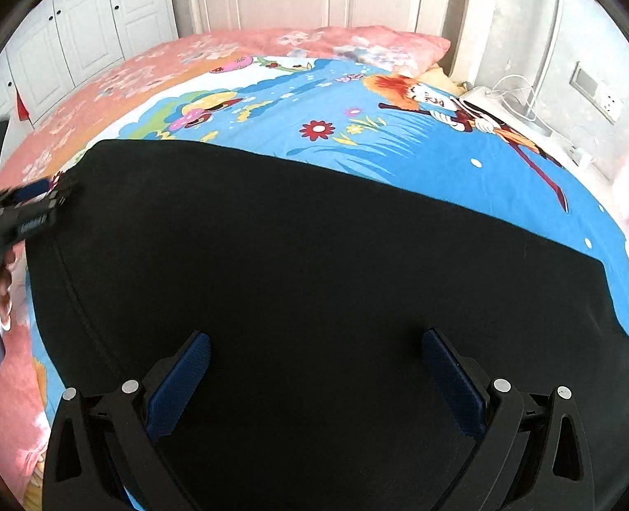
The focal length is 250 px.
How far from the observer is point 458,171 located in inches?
7.55

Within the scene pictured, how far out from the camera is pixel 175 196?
0.517 feet

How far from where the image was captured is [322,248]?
0.132 metres

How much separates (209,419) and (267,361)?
3.9cm

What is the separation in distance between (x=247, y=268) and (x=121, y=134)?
364 mm

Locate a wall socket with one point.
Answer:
(597, 95)

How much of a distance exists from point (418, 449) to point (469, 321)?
0.066m

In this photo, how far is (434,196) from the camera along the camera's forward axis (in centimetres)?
17.3

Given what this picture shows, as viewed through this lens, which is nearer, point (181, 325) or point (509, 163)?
point (181, 325)

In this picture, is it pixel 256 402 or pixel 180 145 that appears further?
pixel 180 145

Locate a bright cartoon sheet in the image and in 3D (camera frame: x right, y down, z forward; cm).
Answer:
[358, 112], at (4.7, -15.6, 24.4)

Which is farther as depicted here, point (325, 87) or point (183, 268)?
point (325, 87)

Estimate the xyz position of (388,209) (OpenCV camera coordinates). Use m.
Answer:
(0.043, -0.027, 0.143)

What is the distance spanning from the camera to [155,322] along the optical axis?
113 mm

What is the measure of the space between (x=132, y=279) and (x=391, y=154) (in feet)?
0.714

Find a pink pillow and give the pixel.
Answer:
[358,46]

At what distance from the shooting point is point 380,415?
0.088 meters

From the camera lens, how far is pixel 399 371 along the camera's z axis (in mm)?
98

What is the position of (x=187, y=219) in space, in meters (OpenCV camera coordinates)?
(-0.081, -0.023, 0.146)

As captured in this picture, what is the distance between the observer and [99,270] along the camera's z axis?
13.3 cm
